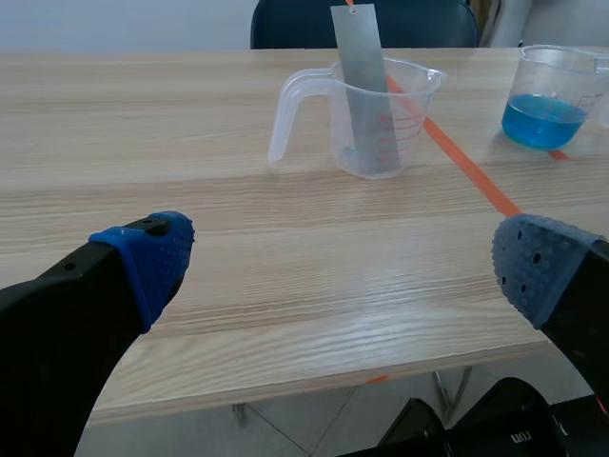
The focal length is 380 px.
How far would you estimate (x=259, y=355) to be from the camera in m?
0.21

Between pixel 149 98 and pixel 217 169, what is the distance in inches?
7.88

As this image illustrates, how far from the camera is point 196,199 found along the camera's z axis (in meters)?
0.32

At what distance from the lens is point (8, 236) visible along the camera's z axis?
27.4cm

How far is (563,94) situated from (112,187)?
439 millimetres

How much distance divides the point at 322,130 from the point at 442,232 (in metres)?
0.20

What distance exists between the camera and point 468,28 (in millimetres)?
736

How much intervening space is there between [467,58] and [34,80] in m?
0.68

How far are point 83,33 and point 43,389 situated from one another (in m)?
1.46

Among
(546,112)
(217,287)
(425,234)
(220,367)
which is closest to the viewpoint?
(220,367)

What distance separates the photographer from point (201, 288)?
246mm

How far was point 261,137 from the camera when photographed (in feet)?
1.34

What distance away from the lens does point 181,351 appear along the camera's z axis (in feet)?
0.69

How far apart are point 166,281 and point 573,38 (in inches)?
106.27

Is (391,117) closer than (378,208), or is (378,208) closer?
(391,117)

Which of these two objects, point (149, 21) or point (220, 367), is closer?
point (220, 367)

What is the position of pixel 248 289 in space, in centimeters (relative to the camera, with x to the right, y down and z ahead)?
(-3.9, 3.6, 24.7)

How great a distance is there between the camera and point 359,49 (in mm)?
339

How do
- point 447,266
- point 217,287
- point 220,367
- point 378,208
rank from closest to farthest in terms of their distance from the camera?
point 220,367, point 217,287, point 447,266, point 378,208

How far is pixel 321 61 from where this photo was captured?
61.3 cm

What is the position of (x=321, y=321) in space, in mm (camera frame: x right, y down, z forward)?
(8, 53, 231)

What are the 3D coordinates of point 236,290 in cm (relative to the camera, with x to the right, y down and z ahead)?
(-4.7, 3.7, 24.7)

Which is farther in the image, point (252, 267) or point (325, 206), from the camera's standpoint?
point (325, 206)
